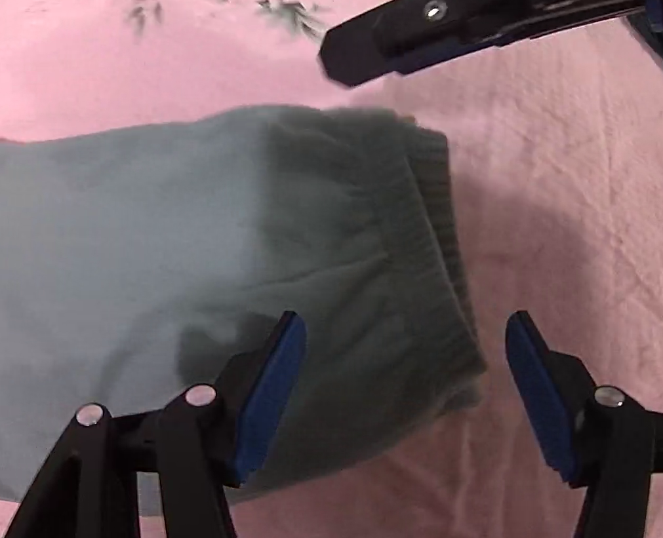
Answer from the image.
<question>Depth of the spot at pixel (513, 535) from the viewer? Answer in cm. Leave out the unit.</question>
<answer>13.8</answer>
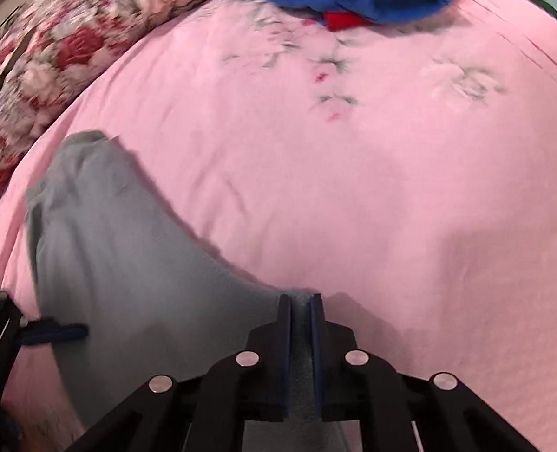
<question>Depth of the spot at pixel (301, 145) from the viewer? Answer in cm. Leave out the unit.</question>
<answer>17.3</answer>
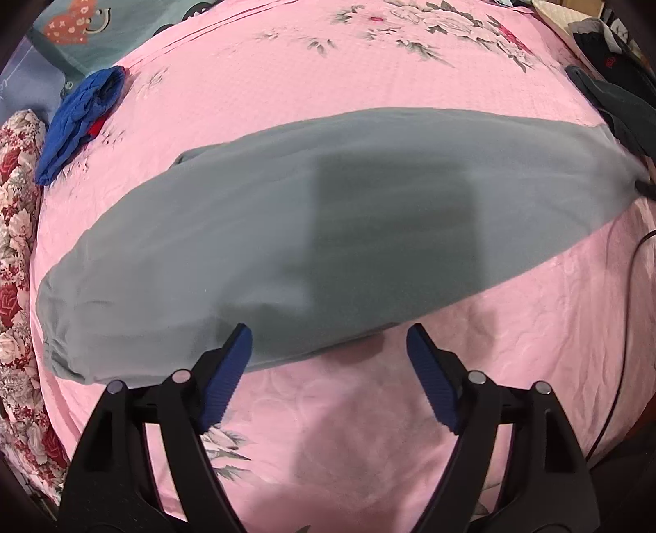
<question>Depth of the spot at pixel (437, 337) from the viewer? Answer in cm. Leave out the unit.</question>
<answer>12.7</answer>
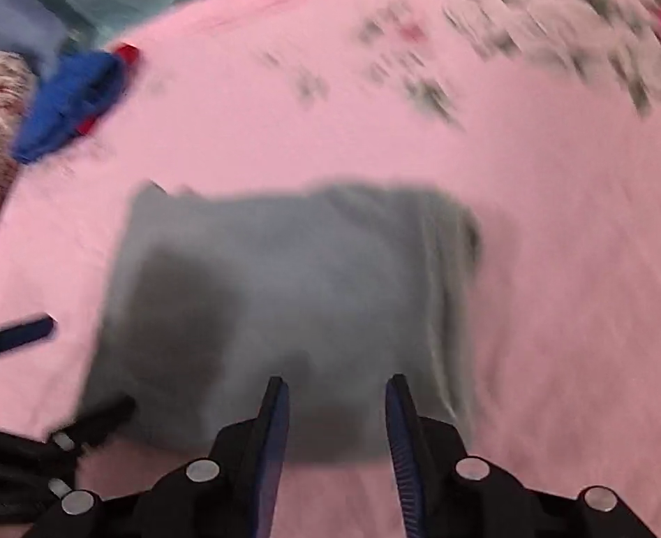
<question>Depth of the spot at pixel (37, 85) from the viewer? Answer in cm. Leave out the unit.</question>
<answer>61.8</answer>
